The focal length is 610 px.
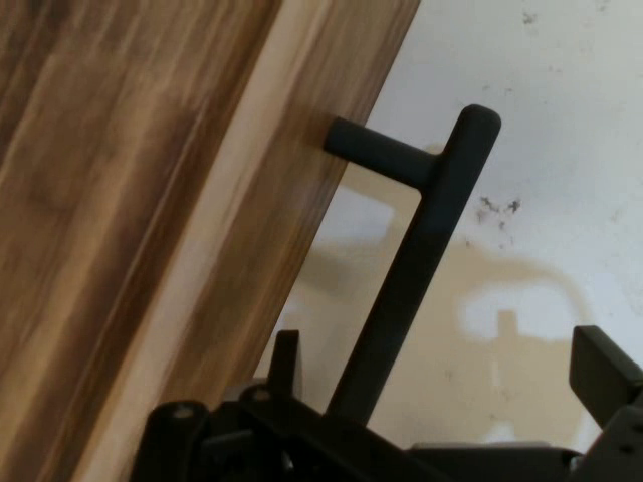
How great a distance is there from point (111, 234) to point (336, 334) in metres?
0.145

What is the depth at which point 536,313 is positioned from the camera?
0.878 ft

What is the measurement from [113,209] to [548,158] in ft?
0.636

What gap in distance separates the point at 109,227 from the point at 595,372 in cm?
13.2

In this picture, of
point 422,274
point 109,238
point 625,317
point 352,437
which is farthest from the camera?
point 625,317

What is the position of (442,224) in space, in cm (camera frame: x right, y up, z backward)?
(4.2, 0.5, -21.0)

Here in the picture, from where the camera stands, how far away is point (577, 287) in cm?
26.5

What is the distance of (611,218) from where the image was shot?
26.5 centimetres

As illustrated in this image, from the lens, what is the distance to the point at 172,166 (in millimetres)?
162

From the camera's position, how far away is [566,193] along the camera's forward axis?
0.886 ft

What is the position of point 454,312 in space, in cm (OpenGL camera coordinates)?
(6.0, -3.3, -27.5)

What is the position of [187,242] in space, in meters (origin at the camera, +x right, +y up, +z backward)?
(-0.037, -0.001, -0.168)

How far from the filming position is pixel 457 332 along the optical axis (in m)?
0.274

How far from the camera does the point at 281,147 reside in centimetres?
18.5

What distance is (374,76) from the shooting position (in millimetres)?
261

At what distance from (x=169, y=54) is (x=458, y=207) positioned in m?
0.107

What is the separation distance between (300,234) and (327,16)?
0.103 m

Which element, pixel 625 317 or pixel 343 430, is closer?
pixel 343 430

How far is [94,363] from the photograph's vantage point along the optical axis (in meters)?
0.164

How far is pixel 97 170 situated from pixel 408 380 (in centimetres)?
17.1

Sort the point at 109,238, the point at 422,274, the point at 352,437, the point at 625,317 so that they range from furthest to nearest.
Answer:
the point at 625,317
the point at 422,274
the point at 109,238
the point at 352,437

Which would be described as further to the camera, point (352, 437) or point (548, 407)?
point (548, 407)

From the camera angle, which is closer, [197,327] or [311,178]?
[197,327]
